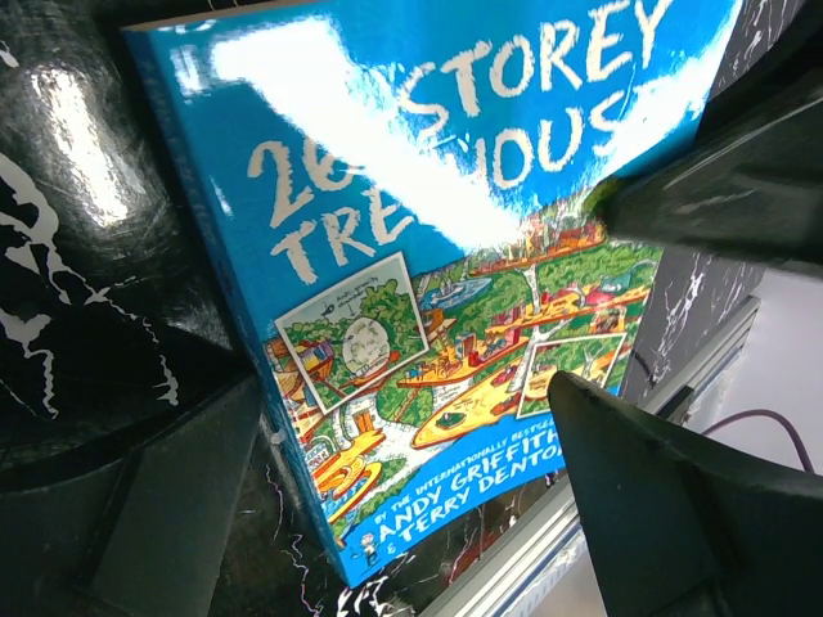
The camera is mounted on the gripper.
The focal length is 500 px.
**how far is the blue book at column 390, row 161 away from the gripper tips
(Unit: cm)**
6.7 cm.

